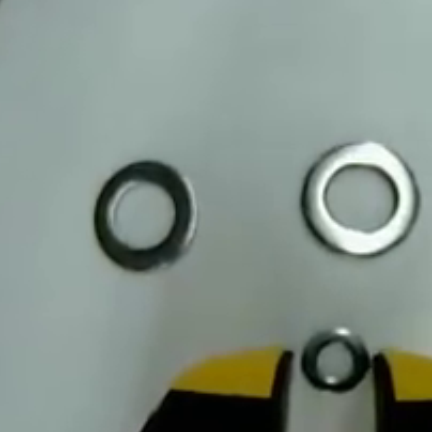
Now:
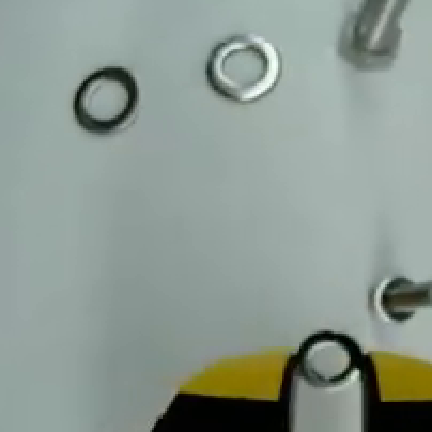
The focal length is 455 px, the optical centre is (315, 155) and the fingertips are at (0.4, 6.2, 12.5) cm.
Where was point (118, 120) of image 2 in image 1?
[157, 251]
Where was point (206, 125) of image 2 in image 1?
[291, 282]
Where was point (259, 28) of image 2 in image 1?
[389, 137]
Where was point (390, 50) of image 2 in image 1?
out of view
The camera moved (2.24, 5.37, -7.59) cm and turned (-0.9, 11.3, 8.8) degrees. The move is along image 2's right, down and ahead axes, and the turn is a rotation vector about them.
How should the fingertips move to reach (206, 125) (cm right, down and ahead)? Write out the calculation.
Match in image 1: (291, 282)
Lens distortion: small
With the camera's turn undone = (291, 282) rotated by (0.9, -11.3, -8.8) degrees = (219, 287)
Shift in y = 287 - 125 = 162 px
Pixels from centre = 287 - 155 = 132 px
Depth = (focal length * move down - pixels from centre * move ahead) / shift = (455 * 5.37 - 132 * (-7.59)) / 162 = (2443.35 - (-1001.88)) / 162 = 3445.23 / 162 = 21.3 cm
Right of the camera ≈ -5.2 cm
Down from the camera ≈ -1.5 cm
From the fingertips = (right, down, depth) - fingertips = (-5.2, -1.5, 21.3) - (0.4, 6.2, 12.5) = (-5.6, -7.7, 8.8) cm
Between the fingers? no
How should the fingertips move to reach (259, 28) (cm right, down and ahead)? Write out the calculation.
Match in image 1: (389, 137)
Lens distortion: small
With the camera's turn undone = (389, 137) rotated by (0.9, -11.3, -8.8) degrees = (295, 126)
Shift in y = 126 - 28 = 98 px
Pixels from centre = 126 - 155 = -29 px
Depth = (focal length * move down - pixels from centre * move ahead) / shift = (455 * 5.37 - (-29) * (-7.59)) / 98 = (2443.35 - 220.11) / 98 = 2223.24 / 98 = 22.7 cm
Right of the camera ≈ -2.9 cm
Down from the camera ≈ -6.5 cm
From the fingertips = (right, down, depth) - fingertips = (-2.9, -6.5, 22.7) - (0.4, 6.2, 12.5) = (-3.3, -12.7, 10.2) cm
Between the fingers? no
